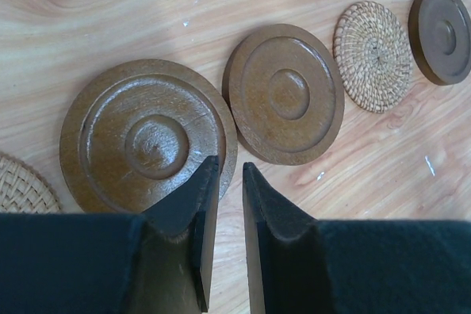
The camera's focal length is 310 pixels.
1. Would lifting the dark brown coaster seen at x=142, y=127 straight up in the picture leave it on the left side of the image?
Yes
2. Which half of a mirrored copy of this photo contains the part of the dark brown coaster seen at x=142, y=127, right or left?
Right
